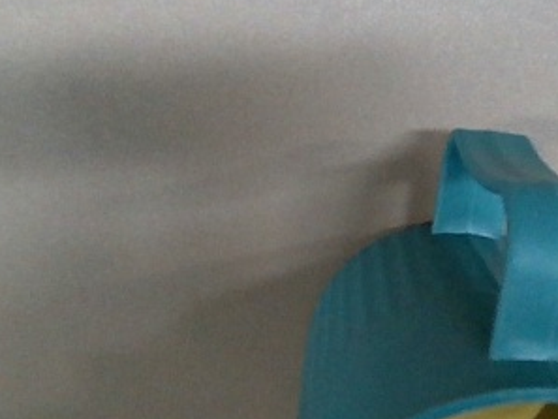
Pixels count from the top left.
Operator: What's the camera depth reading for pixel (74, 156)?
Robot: Approx. 7.7 inches.
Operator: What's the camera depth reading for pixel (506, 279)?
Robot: Approx. 4.3 inches.
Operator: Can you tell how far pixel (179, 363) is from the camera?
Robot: Approx. 8.3 inches.
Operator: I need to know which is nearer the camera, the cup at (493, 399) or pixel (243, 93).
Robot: The cup at (493, 399).
